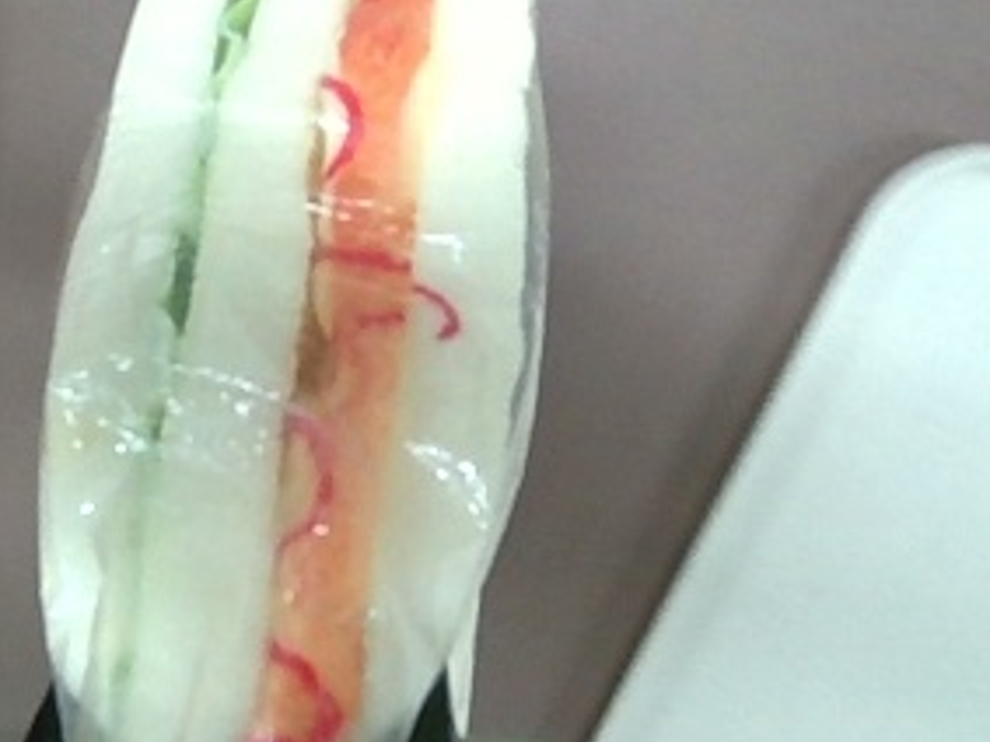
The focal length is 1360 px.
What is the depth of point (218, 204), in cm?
15.0
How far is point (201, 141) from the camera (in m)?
0.156
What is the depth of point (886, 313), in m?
0.386
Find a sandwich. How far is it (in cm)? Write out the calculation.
Location: (292, 327)
Edges: (51, 390), (527, 440)
Apparent size = √((527 - 51)² + (440 - 390)²) = 479 px
Physical size ≈ 5.0 cm
Depth = focal length · physical size / apparent size = 1360 · 5.0 / 479 = 14.2 cm
